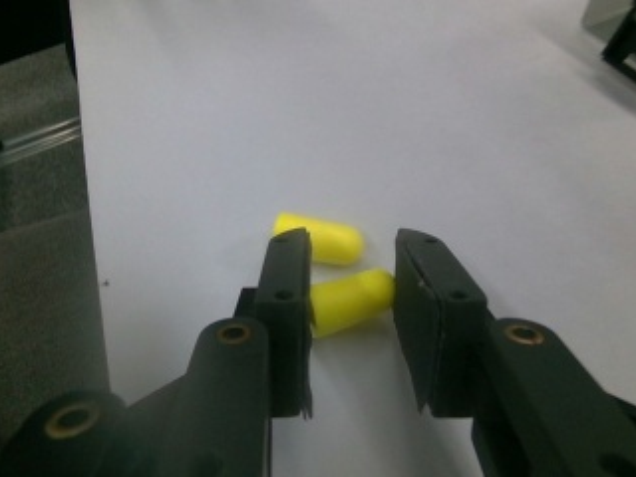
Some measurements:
Check which of the surface at [44, 398] and the surface at [442, 38] is farther from the camera.
A) the surface at [442, 38]
B) the surface at [44, 398]
B
how far apart the surface at [633, 126] and the surface at [442, 38]
A) 3.1 in
B) 1.7 in
A
Where along the depth axis is the surface at [633, 126], counting from the camera?
A) 2.7 in
B) 5.6 in
B
Based on this photo, what's the distance between the surface at [10, 56] and the surface at [8, 138]?
A) 15.3 in
B) 9.8 in
C) 23.7 in
D) 6.3 in
B
